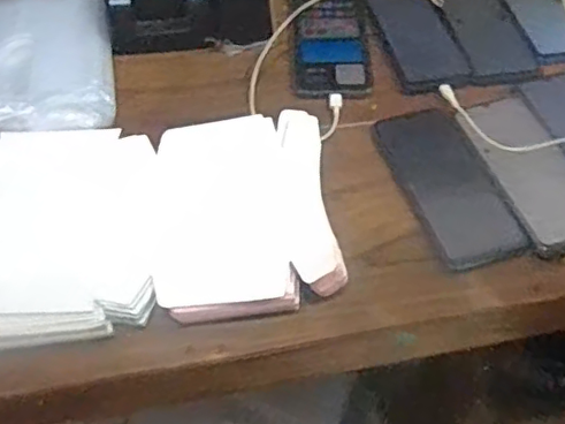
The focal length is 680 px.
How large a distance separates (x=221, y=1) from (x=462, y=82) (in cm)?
26.5

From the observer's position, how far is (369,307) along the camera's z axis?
1.787ft

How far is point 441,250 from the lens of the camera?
1.869 feet

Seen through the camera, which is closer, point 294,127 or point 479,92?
point 294,127

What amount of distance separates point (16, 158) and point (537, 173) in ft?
1.52

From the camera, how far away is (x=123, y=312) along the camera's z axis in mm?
521

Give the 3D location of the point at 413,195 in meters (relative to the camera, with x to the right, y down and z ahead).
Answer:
(0.116, -0.017, 0.601)

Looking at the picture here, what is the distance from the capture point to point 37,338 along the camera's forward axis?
19.92 inches

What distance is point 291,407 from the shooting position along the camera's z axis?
91.9 centimetres

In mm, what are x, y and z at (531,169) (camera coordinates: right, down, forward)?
(224, -40, 610)

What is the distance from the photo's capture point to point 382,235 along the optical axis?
1.882 feet

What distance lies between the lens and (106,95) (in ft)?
2.15

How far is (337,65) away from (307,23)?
2.50 inches

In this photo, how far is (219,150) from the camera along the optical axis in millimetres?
600

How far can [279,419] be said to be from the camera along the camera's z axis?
91.8 cm

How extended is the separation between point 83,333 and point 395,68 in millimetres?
393

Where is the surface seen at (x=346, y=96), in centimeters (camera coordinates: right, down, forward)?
(6.6, -11.8, 67.4)

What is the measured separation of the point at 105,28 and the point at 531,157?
1.444ft

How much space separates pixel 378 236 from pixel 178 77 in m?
0.26
